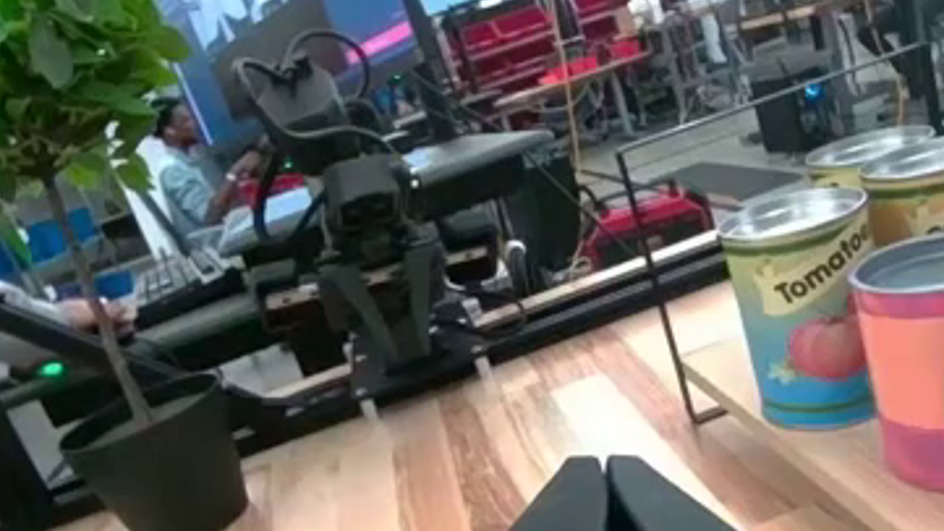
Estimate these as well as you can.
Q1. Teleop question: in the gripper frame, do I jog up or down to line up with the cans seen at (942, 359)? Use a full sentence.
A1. In the gripper's frame, pointing straight at the cans seen at (942, 359) requires the gripper to move down.

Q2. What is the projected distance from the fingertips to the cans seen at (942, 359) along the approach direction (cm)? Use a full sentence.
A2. The approach-axis offset between the TCP and the cans seen at (942, 359) is 19 cm.

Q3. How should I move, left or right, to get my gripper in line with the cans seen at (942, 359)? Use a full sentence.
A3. The side of the gripper that the cans seen at (942, 359) is on is the right.

